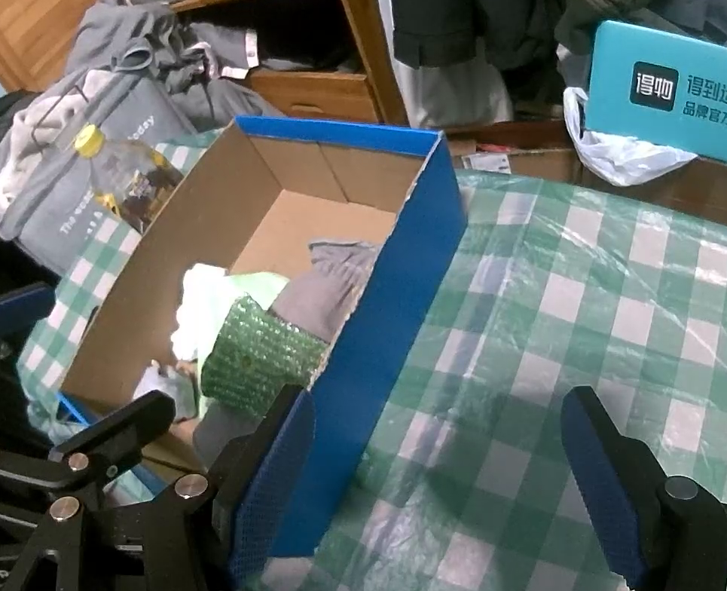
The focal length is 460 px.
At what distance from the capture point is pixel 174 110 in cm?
70.8

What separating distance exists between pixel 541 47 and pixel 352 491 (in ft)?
1.862

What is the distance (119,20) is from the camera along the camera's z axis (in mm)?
758

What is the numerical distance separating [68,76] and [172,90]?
260 mm

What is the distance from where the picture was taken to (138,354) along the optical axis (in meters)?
0.398

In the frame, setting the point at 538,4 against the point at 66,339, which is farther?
the point at 66,339

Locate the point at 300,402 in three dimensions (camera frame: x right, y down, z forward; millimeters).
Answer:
(-16, 26, 111)

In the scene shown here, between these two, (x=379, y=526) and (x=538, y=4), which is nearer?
(x=379, y=526)

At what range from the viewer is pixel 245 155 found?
1.474 ft

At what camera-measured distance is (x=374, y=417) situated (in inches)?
13.17

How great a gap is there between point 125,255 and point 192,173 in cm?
24.3

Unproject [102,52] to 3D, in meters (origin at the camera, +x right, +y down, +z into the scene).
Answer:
(-0.575, -0.493, 0.773)

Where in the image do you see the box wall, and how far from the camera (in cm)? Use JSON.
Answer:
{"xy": [396, 319], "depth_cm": 32.4}

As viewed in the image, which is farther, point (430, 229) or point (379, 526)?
point (430, 229)

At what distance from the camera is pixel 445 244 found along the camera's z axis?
14.64 inches

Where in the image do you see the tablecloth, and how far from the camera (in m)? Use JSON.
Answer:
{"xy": [720, 331], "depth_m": 0.284}

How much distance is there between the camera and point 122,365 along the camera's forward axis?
1.260 ft

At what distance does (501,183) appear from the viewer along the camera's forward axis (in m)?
0.401

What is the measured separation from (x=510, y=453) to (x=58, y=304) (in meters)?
0.606
